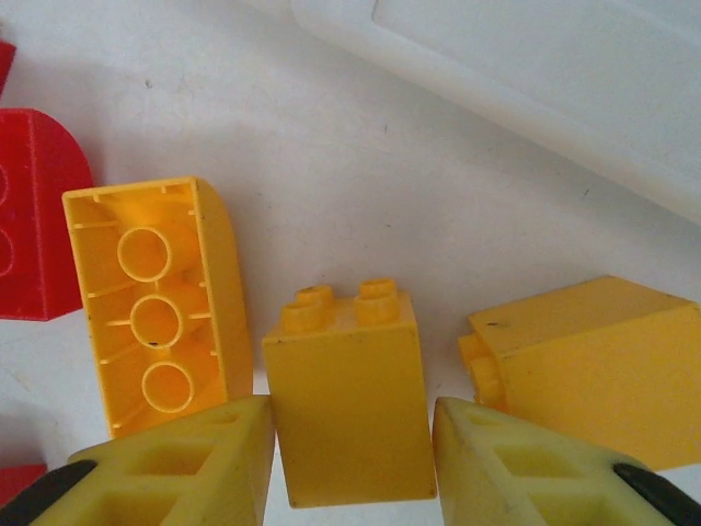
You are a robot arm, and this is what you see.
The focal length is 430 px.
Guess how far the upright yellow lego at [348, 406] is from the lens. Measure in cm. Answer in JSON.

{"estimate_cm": 8.7}

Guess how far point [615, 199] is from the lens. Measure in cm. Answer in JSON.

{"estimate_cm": 10.6}

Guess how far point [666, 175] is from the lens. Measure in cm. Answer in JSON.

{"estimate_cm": 7.4}

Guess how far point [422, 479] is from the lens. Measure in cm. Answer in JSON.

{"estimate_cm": 8.8}

